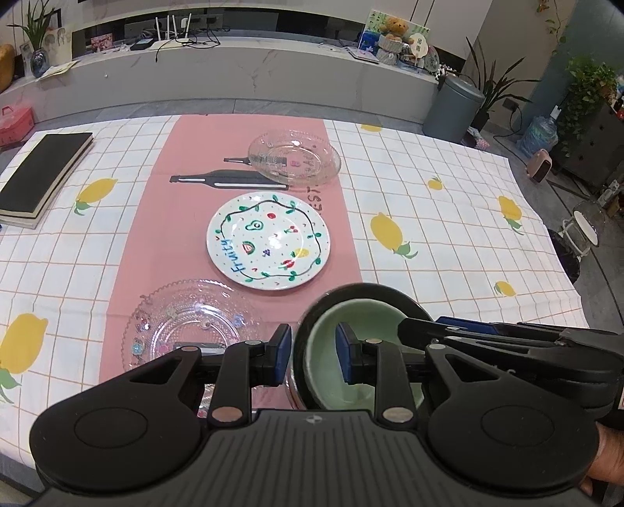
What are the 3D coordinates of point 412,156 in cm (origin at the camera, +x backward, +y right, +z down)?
(-55.6, 20.8, -21.8)

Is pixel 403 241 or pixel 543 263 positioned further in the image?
pixel 543 263

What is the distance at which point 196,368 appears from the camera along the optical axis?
3.32 inches

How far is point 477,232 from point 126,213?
0.569 m

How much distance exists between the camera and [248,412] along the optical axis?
0.062 metres

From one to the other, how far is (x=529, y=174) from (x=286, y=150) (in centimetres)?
210.2

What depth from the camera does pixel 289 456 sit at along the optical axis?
0.047 meters

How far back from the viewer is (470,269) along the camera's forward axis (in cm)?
40.6

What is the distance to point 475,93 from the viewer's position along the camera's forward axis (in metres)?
1.204

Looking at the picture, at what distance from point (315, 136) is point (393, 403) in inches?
20.46

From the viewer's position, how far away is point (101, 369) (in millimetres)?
227

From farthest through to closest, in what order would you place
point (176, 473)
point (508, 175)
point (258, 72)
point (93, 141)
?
1. point (258, 72)
2. point (508, 175)
3. point (93, 141)
4. point (176, 473)

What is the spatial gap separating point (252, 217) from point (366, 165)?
0.245 metres

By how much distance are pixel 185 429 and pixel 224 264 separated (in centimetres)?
27.7

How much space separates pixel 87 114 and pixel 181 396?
1849mm

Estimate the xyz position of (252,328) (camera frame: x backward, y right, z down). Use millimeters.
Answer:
(-287, -61, 69)

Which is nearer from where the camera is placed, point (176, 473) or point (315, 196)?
point (176, 473)

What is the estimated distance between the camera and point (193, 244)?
33.5cm

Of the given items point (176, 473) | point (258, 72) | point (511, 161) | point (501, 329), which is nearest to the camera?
point (176, 473)

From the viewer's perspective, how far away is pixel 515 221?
0.518m

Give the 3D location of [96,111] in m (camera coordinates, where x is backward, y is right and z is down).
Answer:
(-1.149, -1.241, -0.853)

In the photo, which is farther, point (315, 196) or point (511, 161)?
point (511, 161)

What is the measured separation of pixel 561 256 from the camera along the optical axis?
836 mm
